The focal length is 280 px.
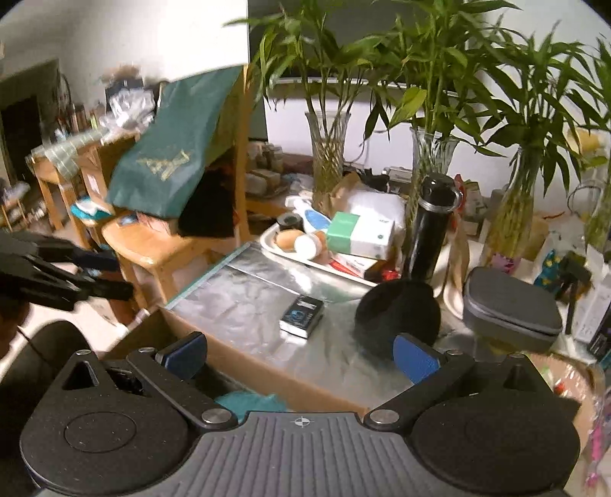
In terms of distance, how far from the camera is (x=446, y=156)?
50.0 cm

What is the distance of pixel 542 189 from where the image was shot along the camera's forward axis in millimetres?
742

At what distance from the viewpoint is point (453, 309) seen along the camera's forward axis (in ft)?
1.632

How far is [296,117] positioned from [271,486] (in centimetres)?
137.6

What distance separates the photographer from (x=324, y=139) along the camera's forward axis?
0.644m

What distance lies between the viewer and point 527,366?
0.226ft

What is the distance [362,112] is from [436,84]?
72.2cm

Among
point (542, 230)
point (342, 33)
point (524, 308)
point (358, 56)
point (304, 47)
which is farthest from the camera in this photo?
point (342, 33)

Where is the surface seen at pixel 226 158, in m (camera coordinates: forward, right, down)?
(0.859, -0.245, -0.343)

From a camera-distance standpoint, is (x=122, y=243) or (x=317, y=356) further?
(x=122, y=243)

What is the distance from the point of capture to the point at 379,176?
3.029 feet

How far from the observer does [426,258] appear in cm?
49.6

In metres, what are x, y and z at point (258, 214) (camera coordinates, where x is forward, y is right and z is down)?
(1.134, -0.175, -0.206)

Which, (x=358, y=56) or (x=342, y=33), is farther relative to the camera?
(x=342, y=33)

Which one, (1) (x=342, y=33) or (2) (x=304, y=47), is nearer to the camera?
(2) (x=304, y=47)

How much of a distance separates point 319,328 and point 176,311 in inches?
11.00

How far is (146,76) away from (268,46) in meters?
1.625

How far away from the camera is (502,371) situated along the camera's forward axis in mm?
69

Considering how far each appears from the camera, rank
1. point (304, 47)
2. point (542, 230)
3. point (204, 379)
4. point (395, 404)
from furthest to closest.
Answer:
point (542, 230)
point (304, 47)
point (204, 379)
point (395, 404)

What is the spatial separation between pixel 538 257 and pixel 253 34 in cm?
137.5

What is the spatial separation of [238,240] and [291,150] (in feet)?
1.985

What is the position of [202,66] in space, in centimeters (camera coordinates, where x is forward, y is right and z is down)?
(122.7, -54.6, -108.7)

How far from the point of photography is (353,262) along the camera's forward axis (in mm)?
587
